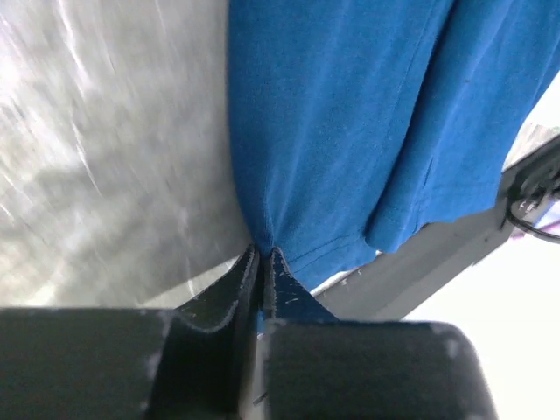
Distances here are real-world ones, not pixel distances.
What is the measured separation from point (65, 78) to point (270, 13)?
5.9 cm

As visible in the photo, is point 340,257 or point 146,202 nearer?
point 146,202

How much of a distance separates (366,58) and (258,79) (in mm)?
50

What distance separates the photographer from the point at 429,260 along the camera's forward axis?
0.283 meters

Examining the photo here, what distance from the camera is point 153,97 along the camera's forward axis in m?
0.098

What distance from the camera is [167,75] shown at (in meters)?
0.097

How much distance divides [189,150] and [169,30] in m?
0.036

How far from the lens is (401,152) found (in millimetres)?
176

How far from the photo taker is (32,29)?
0.076 metres

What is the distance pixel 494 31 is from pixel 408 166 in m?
0.070

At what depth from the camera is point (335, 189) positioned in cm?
16.2

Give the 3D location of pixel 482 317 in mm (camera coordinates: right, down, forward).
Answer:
(298, 154, 496)

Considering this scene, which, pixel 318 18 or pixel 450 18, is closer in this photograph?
pixel 318 18

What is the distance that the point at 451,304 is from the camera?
15.74 inches

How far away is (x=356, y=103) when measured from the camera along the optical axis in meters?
0.142

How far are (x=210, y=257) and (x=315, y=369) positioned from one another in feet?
0.391

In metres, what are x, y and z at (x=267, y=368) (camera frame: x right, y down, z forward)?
(-0.001, 0.014, 0.031)

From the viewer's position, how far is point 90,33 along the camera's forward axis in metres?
0.083

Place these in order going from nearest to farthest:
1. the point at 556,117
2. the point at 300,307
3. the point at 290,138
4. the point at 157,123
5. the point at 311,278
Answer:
the point at 300,307 < the point at 157,123 < the point at 290,138 < the point at 311,278 < the point at 556,117

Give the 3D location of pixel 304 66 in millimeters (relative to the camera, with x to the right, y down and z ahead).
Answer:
(9, -50, 116)

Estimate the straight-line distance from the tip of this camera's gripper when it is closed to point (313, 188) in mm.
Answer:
36

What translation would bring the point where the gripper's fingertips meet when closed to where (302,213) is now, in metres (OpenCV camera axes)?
(0.017, -0.017, 0.006)

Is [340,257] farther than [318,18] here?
Yes

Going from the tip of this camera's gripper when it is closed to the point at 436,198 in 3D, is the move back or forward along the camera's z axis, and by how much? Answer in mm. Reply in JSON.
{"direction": "forward", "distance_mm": 73}

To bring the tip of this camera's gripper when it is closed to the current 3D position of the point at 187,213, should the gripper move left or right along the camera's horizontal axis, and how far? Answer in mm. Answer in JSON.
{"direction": "left", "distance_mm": 28}

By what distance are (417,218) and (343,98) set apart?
0.109 meters

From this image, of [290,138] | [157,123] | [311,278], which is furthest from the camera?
[311,278]
